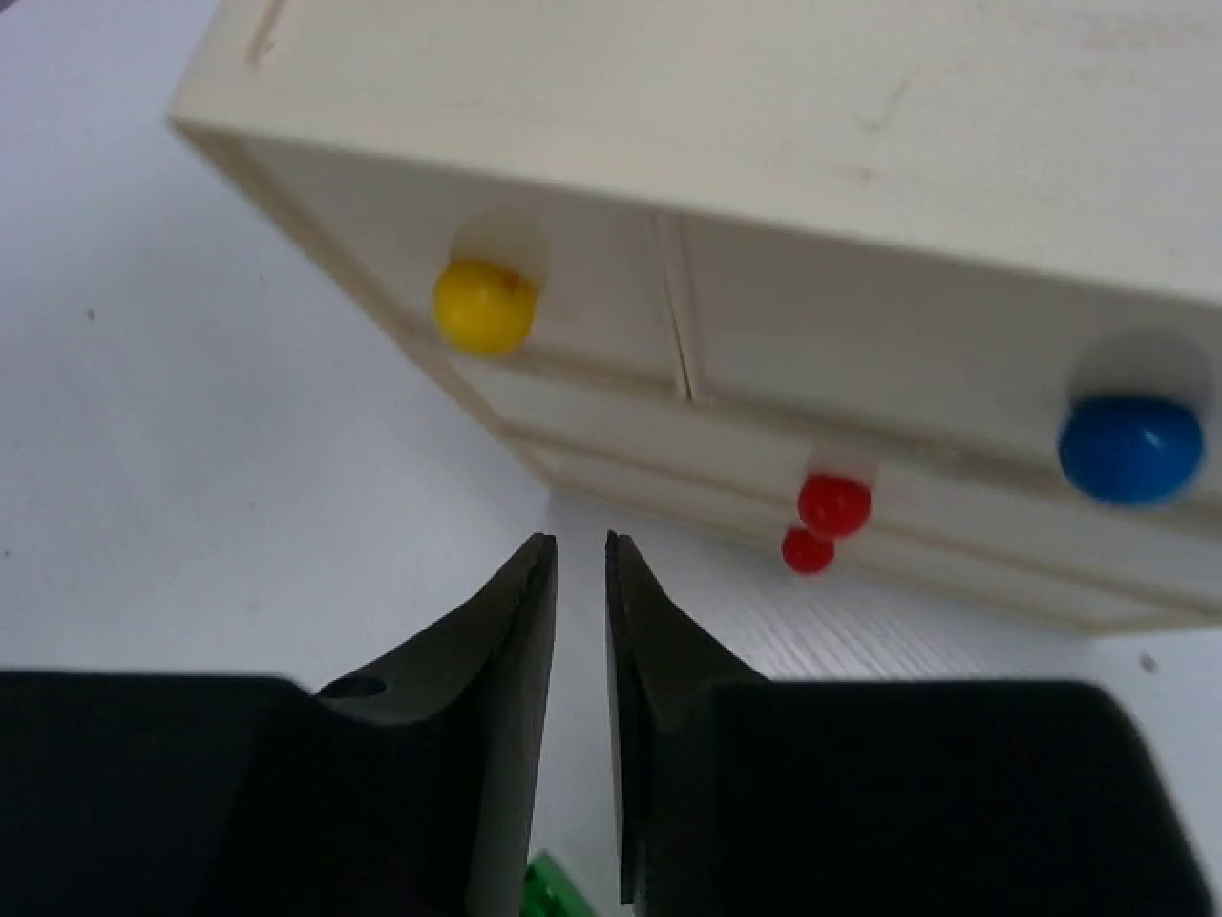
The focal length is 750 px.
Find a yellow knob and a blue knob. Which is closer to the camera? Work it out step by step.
Yellow knob: pixel (485, 300), depth ≈ 13.6 cm
Blue knob: pixel (1131, 449), depth ≈ 11.1 cm
Comparison: 11.1 < 13.6
Closer: blue knob
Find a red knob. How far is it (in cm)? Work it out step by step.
Pixel: (833, 505)
Edge pixels: (798, 501), (870, 513)
Apparent span = √((870 − 798)² + (513 − 501)²) = 73 px
True span ≈ 1.9 cm
Depth = focal length × true span ÷ apparent span = 750 × 1.9 ÷ 73 = 19.5 cm
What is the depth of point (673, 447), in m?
0.21
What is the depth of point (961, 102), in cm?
9.2
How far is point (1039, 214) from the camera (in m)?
0.09
